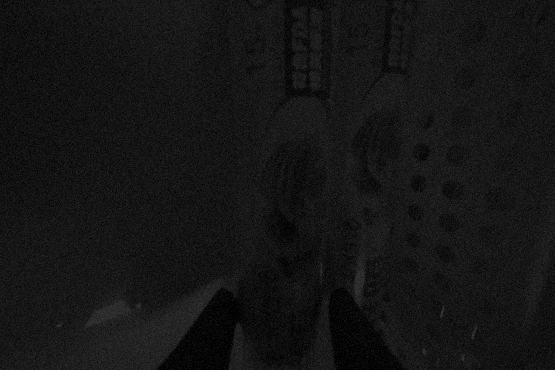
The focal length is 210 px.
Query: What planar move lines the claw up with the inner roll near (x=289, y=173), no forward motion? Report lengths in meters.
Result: 0.002 meters right; 0.061 meters up
